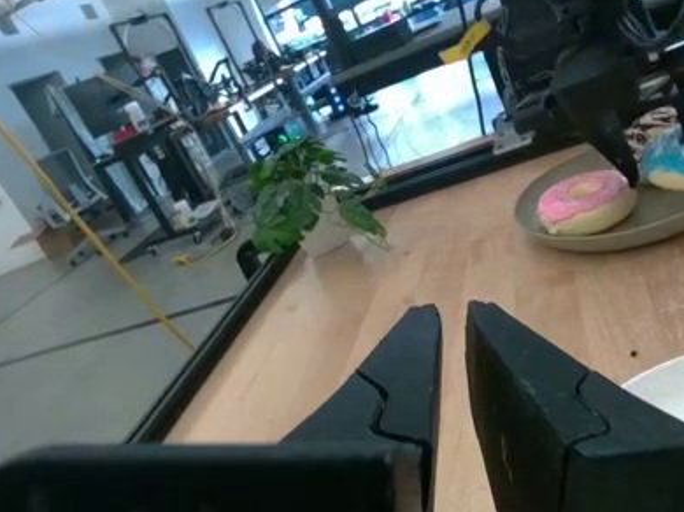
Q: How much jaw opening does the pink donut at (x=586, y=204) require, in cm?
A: 7.5 cm
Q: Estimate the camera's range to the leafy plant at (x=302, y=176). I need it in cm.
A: 66.3 cm
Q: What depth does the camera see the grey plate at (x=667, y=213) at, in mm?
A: 444 mm
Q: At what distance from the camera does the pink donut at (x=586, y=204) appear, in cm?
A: 46.4 cm
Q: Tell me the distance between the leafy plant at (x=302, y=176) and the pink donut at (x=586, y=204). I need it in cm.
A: 33.3 cm
